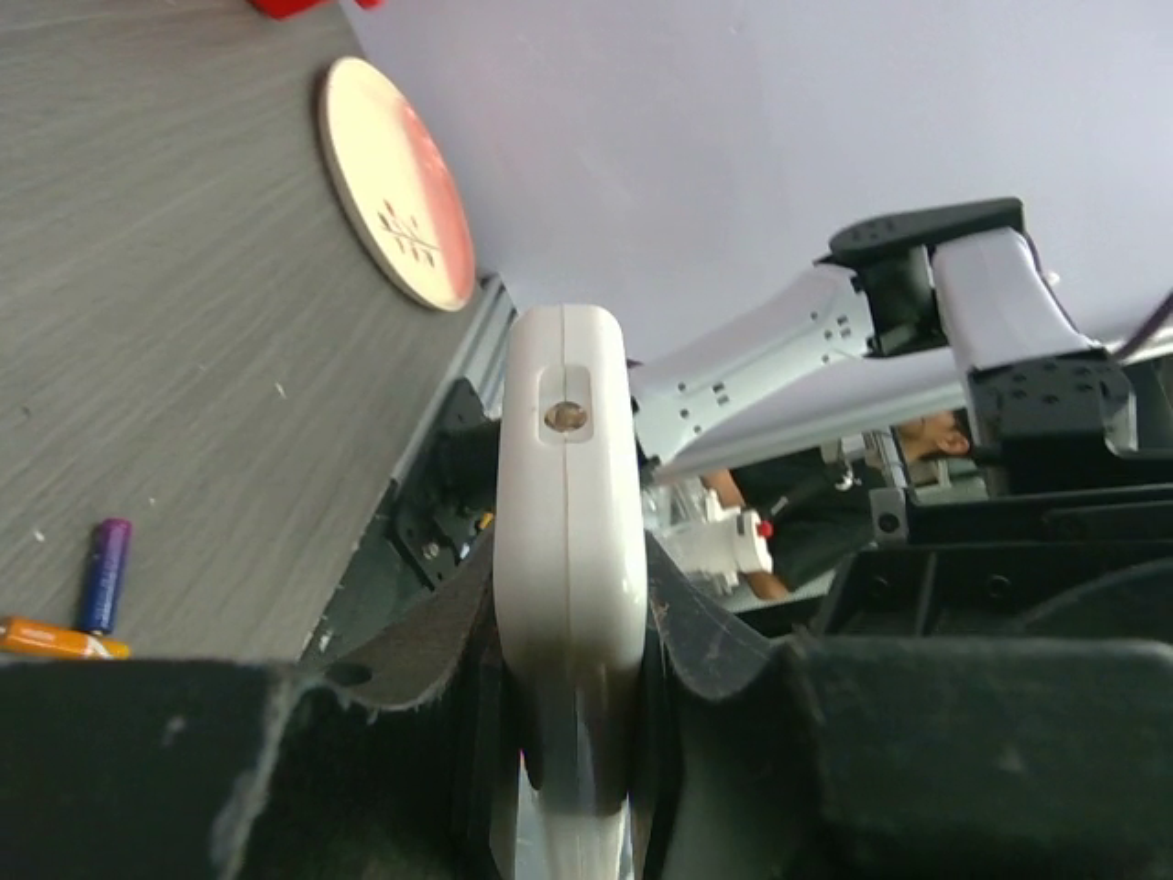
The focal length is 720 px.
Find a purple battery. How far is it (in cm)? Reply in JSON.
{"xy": [112, 539], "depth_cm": 26.9}
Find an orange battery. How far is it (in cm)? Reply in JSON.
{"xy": [22, 637], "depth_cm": 23.0}
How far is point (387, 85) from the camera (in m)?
0.607
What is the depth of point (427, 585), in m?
0.477
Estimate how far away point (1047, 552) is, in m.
0.176
